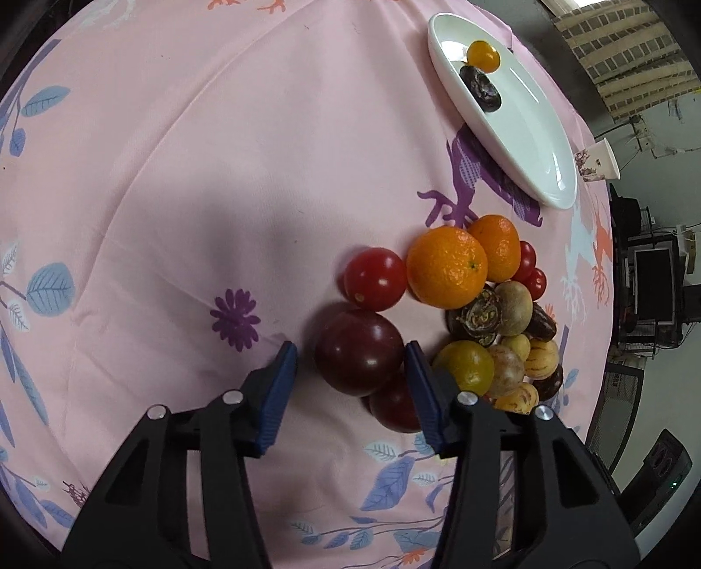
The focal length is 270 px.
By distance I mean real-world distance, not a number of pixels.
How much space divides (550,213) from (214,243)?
13.09 inches

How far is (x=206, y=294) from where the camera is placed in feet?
0.36

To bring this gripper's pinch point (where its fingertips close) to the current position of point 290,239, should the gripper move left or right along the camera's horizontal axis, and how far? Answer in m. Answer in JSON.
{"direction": "left", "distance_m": 0.029}

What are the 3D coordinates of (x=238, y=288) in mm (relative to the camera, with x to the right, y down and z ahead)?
(-51, 5, 116)

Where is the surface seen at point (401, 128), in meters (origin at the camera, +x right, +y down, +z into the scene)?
(0.034, -0.101, 0.159)

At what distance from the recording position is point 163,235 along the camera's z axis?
0.10 meters

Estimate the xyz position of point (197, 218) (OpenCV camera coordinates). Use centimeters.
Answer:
(-7.1, -2.8, 10.9)

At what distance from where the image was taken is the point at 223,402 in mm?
72

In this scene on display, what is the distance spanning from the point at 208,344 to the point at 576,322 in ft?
1.31

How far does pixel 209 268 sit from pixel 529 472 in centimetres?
14.4

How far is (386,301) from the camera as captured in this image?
12.6cm

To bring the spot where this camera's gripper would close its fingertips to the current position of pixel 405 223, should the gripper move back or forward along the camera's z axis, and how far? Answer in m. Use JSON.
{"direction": "forward", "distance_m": 0.026}

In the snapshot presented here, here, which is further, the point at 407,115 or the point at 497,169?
the point at 497,169

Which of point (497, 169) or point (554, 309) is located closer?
point (497, 169)

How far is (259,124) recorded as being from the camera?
122mm

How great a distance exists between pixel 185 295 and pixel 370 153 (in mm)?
128

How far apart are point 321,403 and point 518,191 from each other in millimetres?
248

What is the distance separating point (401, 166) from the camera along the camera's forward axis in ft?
0.52

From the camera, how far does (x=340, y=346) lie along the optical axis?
0.362ft

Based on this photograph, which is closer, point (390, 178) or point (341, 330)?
point (341, 330)

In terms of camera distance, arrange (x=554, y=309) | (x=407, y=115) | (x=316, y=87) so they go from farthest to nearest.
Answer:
1. (x=554, y=309)
2. (x=407, y=115)
3. (x=316, y=87)

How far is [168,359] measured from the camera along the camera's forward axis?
0.10 meters

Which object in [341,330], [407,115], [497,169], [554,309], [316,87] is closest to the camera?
[341,330]

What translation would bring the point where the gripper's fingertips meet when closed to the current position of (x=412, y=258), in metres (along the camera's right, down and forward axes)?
(0.033, -0.046, 0.011)

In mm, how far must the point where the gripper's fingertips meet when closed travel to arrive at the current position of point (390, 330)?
24

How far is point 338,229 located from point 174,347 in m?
0.10

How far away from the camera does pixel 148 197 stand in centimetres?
9.8
